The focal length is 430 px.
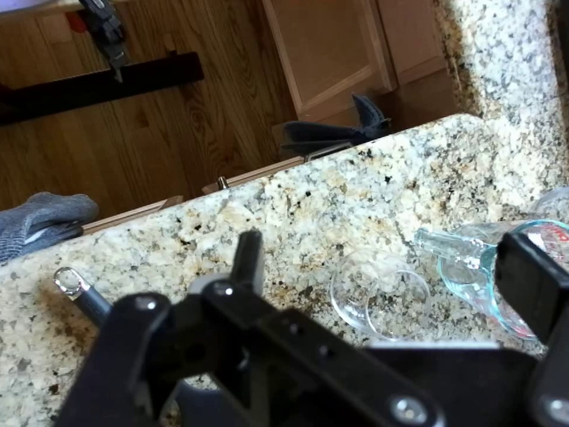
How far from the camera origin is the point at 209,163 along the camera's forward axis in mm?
1382

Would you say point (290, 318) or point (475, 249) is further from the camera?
point (475, 249)

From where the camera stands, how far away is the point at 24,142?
1.263 meters

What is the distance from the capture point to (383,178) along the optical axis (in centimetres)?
48.2

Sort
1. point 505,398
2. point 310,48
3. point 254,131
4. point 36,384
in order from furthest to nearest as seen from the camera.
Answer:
point 254,131 → point 310,48 → point 36,384 → point 505,398

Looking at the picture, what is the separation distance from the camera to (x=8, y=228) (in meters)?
0.528

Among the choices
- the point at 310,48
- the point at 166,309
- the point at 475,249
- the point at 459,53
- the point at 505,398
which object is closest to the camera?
the point at 505,398

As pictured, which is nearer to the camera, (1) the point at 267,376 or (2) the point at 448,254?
(1) the point at 267,376

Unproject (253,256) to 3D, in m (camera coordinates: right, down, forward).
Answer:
(-0.010, 0.013, 0.136)

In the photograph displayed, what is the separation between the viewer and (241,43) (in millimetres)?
1377

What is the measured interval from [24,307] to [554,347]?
1.448 ft

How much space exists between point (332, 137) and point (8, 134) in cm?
103.6

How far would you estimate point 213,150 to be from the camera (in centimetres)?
138.2

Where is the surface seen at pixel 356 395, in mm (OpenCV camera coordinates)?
(12, 30, 72)

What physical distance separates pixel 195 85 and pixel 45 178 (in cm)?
51.3

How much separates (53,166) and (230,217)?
1.046m

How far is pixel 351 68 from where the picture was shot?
0.834 m

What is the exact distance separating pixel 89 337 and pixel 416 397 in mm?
421

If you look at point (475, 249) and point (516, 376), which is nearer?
point (516, 376)

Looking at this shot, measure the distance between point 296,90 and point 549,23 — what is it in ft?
2.658

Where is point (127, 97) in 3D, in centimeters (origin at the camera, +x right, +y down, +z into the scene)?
(-46.7, -34.5, 131.4)

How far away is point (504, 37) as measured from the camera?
0.504m

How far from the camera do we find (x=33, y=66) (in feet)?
4.141
